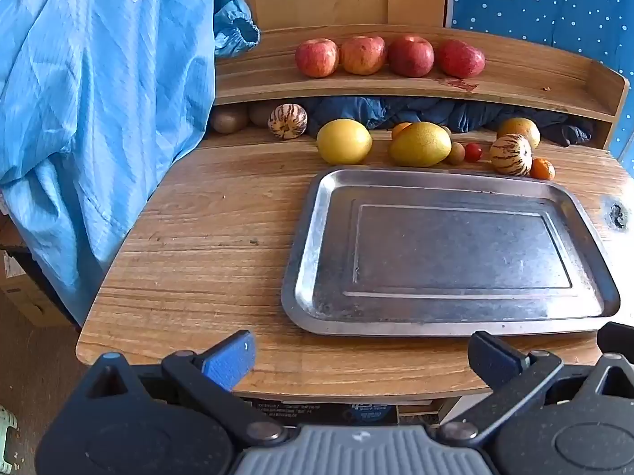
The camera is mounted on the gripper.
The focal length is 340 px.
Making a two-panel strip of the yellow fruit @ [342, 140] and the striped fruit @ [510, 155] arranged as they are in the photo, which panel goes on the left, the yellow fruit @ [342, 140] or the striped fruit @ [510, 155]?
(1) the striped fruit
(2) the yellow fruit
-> 2
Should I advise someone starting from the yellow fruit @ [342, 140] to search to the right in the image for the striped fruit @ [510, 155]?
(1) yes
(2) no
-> 1
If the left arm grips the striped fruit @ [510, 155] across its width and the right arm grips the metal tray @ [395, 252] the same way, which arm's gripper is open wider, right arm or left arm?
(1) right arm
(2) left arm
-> 1
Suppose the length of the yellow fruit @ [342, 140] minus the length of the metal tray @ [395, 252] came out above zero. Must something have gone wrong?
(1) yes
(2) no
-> 1
